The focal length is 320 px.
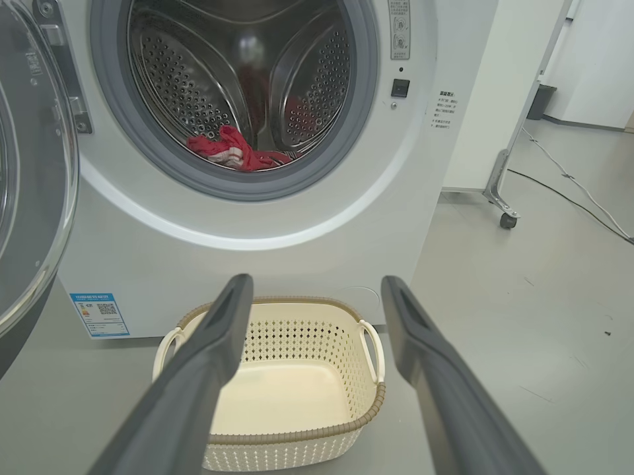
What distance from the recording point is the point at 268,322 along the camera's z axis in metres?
0.542

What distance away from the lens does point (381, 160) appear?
1.528 ft

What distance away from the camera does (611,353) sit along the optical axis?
67.7 centimetres

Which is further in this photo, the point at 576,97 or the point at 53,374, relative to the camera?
the point at 576,97

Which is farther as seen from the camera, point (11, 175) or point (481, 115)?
point (481, 115)

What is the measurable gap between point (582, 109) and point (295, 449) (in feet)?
11.566

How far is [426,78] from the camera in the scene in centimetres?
40.6

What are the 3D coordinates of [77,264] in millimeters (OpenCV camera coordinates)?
(-352, 40, 469)

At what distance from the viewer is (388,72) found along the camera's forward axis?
0.405 meters

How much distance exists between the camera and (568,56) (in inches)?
100.61

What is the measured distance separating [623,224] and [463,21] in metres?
1.413

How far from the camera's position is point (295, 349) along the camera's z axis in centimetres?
57.4

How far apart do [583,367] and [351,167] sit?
0.657 m

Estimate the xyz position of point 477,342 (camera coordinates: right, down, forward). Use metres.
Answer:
(0.347, 0.228, 0.676)

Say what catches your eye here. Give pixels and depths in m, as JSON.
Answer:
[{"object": "white washing machine", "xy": [164, 257], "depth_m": 0.483}, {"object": "red clothes", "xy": [236, 151], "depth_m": 0.504}, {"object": "castor", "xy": [506, 221], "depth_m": 1.125}, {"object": "empty cream basket", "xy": [289, 395], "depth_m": 0.532}]

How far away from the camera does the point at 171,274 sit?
1.650 ft

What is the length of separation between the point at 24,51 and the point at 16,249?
0.610 ft

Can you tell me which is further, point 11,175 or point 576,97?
point 576,97
